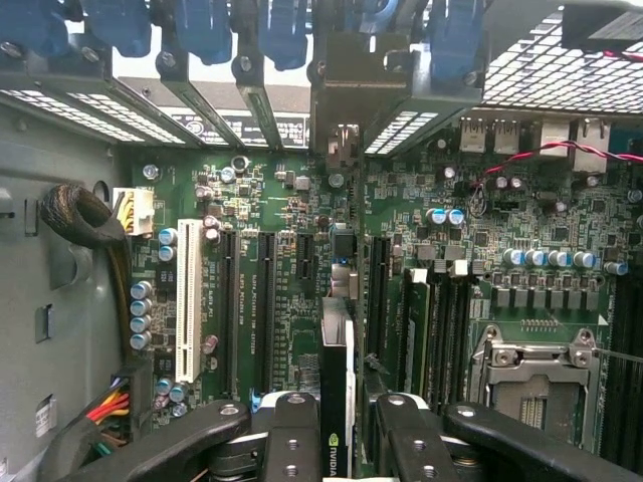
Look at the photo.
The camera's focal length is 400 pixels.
How much deeper does the surface at (x=59, y=192) sit in the image than the surface at (x=163, y=38), in inches? Round it. Format: JSON
Answer: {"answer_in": 2}
What distance is there between the surface at (x=632, y=198) and the surface at (x=105, y=100), in inches? Round it. Format: JSON
Answer: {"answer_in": 10}
how much further back is the surface at (x=105, y=100) compared to the surface at (x=108, y=61)
Use inches. Round it. Format: JSON
Answer: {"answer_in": 1}
what depth is the surface at (x=285, y=183) at
Use inches. Round it. Format: JSON
Answer: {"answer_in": 8}
Estimate the real-world distance between the surface at (x=108, y=61) and the surface at (x=59, y=192). Use inches. Round it. Format: JSON
Answer: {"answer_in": 3}
Estimate depth: the surface at (x=632, y=198). Use inches. Round it. Format: JSON
Answer: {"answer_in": 9}
How far away does the surface at (x=545, y=238) sit from the point where this was shot, in inches? Round it. Format: JSON
Answer: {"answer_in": 9}
